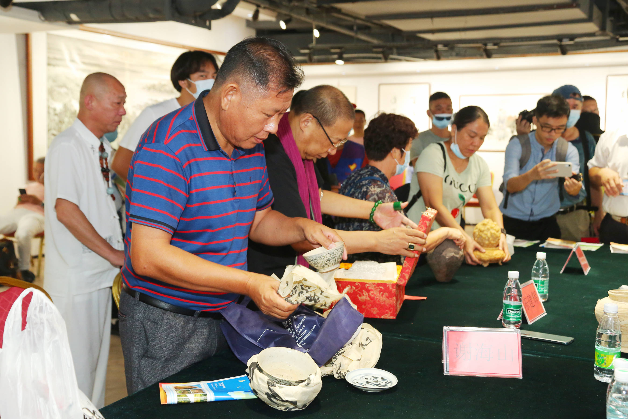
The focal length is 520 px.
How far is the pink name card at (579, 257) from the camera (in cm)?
283.0
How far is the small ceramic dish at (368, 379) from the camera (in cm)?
139.8
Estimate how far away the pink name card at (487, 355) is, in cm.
150.6
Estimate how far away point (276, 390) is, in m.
1.21
